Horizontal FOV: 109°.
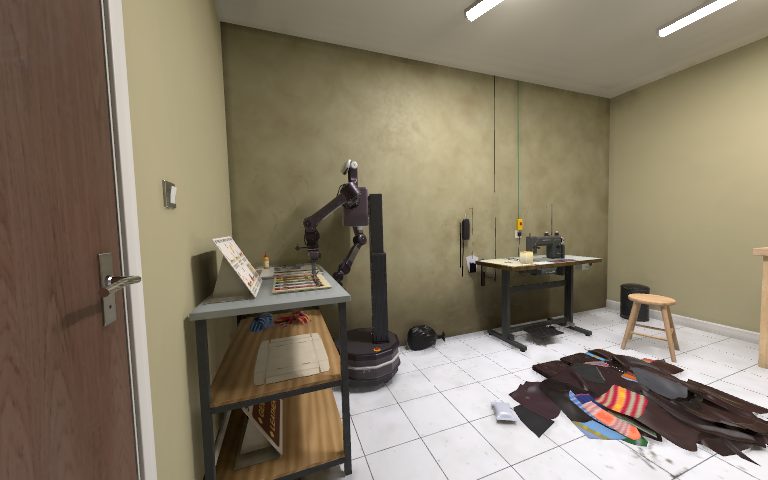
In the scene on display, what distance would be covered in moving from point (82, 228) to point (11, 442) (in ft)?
1.11

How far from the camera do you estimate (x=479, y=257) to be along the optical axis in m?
2.82

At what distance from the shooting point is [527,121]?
9.711ft

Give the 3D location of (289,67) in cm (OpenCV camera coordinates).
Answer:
(-72.8, -133.0, 212.9)

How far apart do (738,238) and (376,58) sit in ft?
11.82

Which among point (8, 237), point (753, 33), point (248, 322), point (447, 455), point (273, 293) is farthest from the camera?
point (753, 33)

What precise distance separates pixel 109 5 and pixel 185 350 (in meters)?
1.02

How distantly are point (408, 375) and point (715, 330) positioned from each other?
3.04 metres

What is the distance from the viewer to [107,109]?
2.027ft

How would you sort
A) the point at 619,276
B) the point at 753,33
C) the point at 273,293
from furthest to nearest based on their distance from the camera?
the point at 619,276 → the point at 753,33 → the point at 273,293

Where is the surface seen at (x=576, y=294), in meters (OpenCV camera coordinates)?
(2.321, 0.657, 3.330)

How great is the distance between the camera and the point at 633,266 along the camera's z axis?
324.3cm

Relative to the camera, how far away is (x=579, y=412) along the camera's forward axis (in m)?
1.59

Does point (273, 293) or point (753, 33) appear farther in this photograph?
point (753, 33)

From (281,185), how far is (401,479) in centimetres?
195.1

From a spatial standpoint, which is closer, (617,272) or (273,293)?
(273,293)

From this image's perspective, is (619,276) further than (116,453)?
Yes

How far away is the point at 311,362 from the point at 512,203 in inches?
99.97

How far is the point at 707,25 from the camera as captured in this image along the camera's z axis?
2.14m

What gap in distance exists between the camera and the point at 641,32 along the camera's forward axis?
7.223 feet

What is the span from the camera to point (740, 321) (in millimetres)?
2496

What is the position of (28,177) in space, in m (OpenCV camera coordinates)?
(-0.536, -0.094, 0.416)

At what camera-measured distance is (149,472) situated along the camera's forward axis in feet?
2.28
